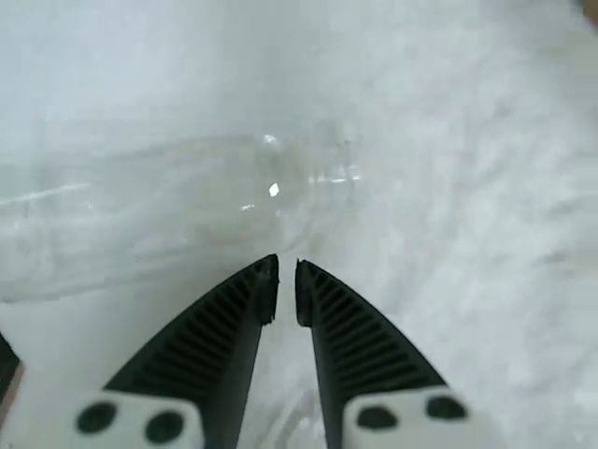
Depth reading at the surface at (375, 143)? A rough figure will do. Approx. 0.17 meters
Calculate the distance from the surface at (169, 231) to the surface at (375, 143). A rough figure will do. Approx. 0.09 meters
So how far away from us is the surface at (21, 268) in this picture? A rough figure will do. Approx. 0.16 meters
How far back from the lens is the surface at (224, 137)? A rough figure will do. Approx. 0.17 meters
At what distance from the camera does the surface at (169, 231) appear? A rough figure will do. Approx. 0.16 meters
